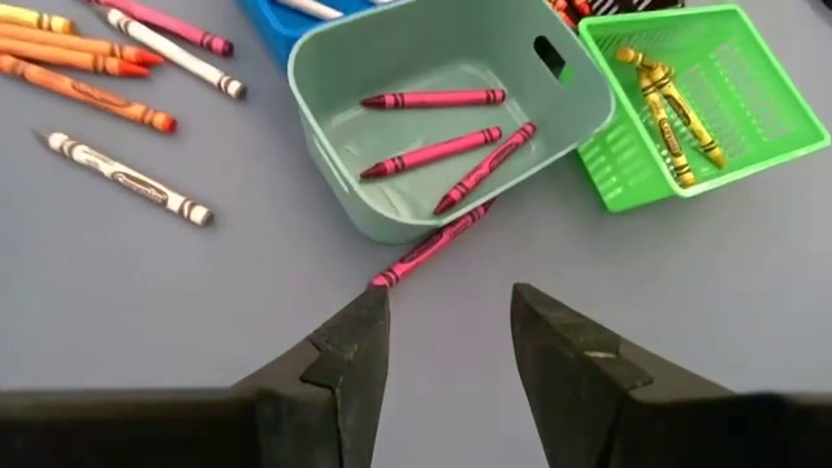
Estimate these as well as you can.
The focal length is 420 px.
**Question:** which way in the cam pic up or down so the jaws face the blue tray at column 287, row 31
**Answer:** up

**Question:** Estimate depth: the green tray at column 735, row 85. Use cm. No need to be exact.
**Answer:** 29 centimeters

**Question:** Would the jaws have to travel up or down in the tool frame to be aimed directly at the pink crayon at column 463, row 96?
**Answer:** up

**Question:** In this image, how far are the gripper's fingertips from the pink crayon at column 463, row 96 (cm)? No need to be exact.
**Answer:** 18 centimeters

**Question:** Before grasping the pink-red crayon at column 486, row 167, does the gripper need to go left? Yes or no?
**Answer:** no

